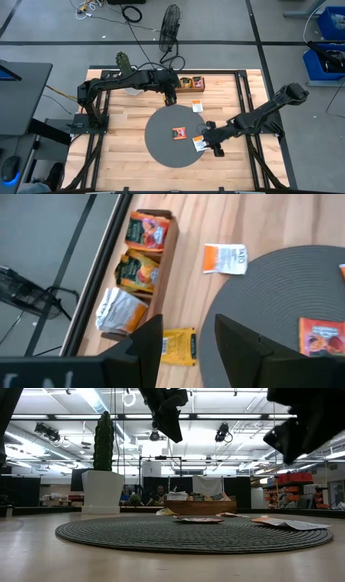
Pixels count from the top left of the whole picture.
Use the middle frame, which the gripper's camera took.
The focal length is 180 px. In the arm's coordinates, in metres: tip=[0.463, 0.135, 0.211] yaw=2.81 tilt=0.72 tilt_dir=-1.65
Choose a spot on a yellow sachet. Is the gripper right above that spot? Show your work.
Yellow sachet: pixel (179, 346)
Where the gripper would land: (206, 343)
Error right in the image ~ -0.047 m
Error up in the image ~ -0.006 m
Image right, in the arm's axes = (cos(yaw), sin(yaw)) = (cos(2.81), sin(2.81)) = (-0.946, 0.326)
Image up, in the arm's axes = (-sin(yaw), cos(yaw)) = (-0.326, -0.946)
Move = error right * image right + error up * image up = -0.047 * (-0.946, 0.326) + (-0.006) * (-0.326, -0.946) = (0.046, -0.010) m
Target = tip + move = (0.463, 0.135) + (0.046, -0.010) = (0.509, 0.125) m
Length of the move = sqrt(0.046**2 + (-0.010)**2) = 0.047 m
Lined up (within 0.02 m)? 0.047 >= 0.02, so no
